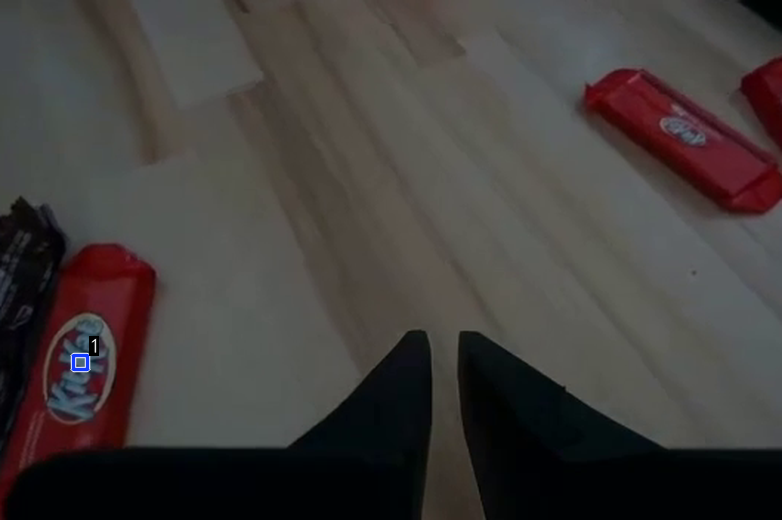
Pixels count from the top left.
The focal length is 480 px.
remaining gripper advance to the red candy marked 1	3.9 centimeters
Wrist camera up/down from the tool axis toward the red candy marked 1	Down
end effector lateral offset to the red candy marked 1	11.6 centimeters to the left
